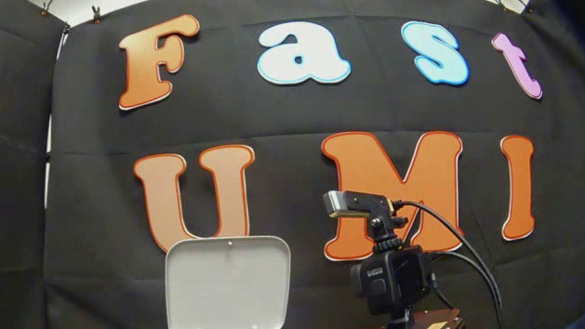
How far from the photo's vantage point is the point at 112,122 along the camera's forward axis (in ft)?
2.525

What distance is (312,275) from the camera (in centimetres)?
69.7

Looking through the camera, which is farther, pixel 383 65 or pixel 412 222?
pixel 383 65

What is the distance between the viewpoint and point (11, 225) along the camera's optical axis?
534 millimetres

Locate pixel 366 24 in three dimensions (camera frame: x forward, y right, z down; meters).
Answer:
(0.808, 0.270, -0.474)

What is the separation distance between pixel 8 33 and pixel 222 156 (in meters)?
0.865

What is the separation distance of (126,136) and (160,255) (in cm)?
40.9

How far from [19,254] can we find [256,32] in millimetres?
1040

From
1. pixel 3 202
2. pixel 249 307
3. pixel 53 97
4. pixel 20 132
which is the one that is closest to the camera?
pixel 249 307

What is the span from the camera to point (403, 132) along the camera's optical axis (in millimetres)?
737

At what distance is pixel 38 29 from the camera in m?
0.697

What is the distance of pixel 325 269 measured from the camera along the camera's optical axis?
699 millimetres

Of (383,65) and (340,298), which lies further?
(383,65)

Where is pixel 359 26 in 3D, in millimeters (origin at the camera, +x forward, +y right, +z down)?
(809, 243, -464)

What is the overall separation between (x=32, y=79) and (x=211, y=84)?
2.063 ft

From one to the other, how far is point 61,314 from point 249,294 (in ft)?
2.225

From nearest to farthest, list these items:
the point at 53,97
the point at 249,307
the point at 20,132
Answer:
the point at 249,307, the point at 20,132, the point at 53,97

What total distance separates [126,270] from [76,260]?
170 mm

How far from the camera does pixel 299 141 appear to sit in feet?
2.429

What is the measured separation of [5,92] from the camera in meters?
0.555

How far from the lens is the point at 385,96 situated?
0.768m

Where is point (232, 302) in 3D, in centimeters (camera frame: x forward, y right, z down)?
(44.1, -8.5, 26.0)
